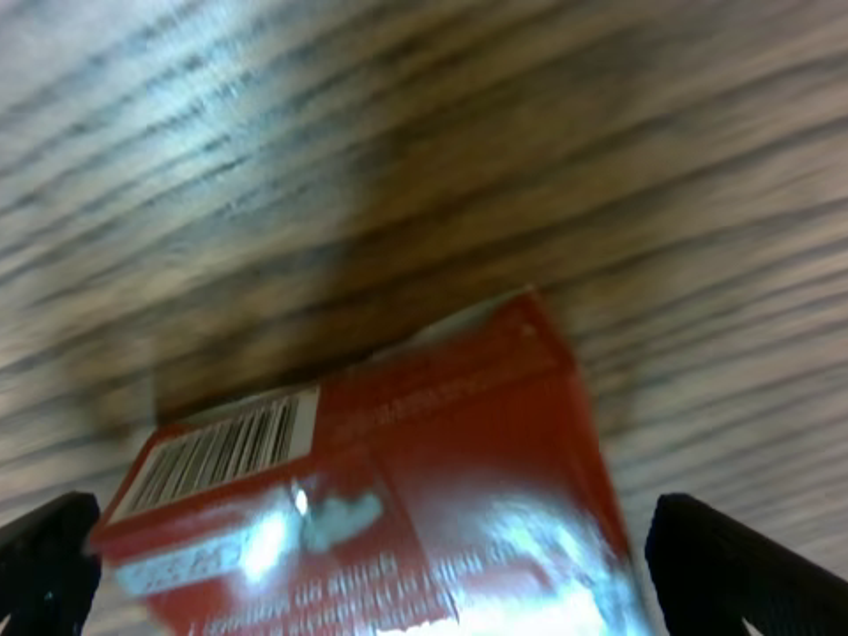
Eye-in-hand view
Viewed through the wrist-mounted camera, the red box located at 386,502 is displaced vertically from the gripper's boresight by 1.7 centimetres up.
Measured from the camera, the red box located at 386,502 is 7.5 centimetres away.
